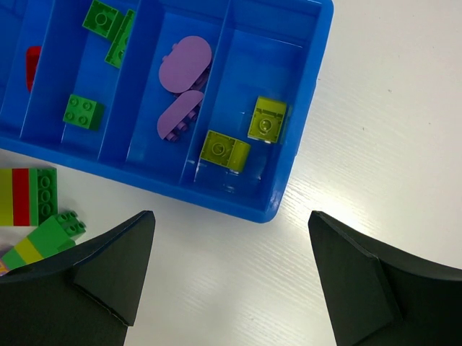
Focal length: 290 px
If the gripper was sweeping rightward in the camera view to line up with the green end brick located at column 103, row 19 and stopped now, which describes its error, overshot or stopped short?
Overshot

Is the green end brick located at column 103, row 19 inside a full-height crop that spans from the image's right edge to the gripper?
No

